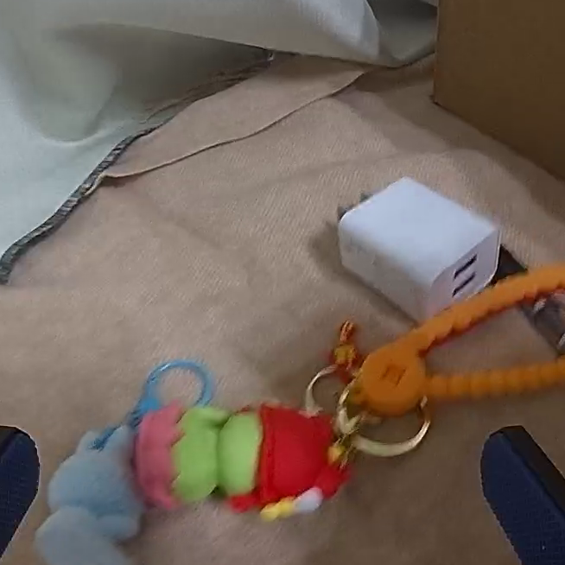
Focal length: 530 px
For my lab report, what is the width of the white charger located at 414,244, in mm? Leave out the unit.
53

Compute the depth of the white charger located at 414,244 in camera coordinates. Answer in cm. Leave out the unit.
17

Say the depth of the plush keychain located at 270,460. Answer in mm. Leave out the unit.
137

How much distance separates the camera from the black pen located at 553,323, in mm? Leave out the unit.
166

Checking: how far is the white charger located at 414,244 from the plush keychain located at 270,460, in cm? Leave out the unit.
8

